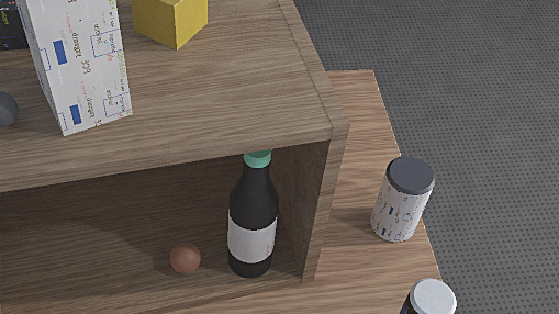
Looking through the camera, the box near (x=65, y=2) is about 49.0 cm away.
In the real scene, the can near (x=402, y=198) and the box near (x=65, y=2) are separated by 50.5 cm, point to point.
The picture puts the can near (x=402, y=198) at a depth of 83.3 cm.
